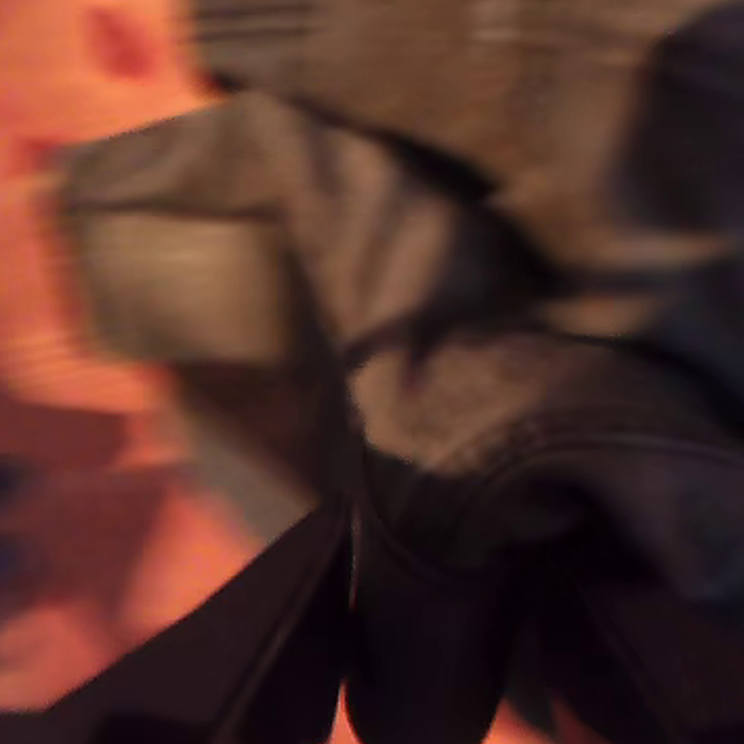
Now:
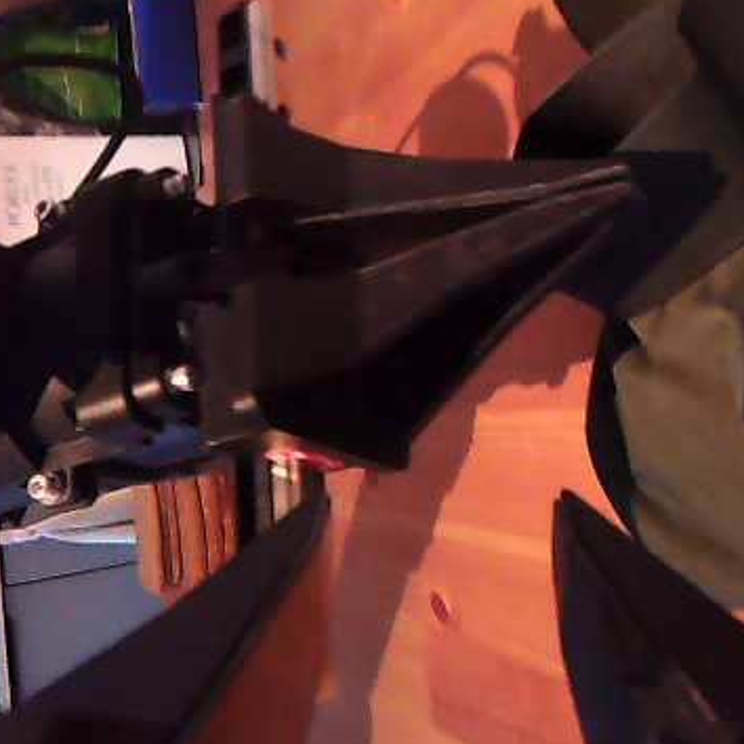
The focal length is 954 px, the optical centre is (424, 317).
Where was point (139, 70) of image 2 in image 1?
out of view
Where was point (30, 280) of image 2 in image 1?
moved
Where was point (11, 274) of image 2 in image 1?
moved
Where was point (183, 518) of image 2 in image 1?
out of view
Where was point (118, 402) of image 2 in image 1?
out of view
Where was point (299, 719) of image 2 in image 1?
on the gripper
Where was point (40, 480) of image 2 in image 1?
out of view
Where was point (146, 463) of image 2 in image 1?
moved
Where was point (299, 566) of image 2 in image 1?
on the gripper
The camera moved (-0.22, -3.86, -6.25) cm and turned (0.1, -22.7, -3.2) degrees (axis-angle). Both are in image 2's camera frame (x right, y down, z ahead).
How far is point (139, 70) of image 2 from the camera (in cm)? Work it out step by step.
In image 1: out of view, so can't triangulate
Depth: about 70.8 cm
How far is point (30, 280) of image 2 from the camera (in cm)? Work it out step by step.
In image 1: it moved, so can't triangulate
Depth: about 21.8 cm
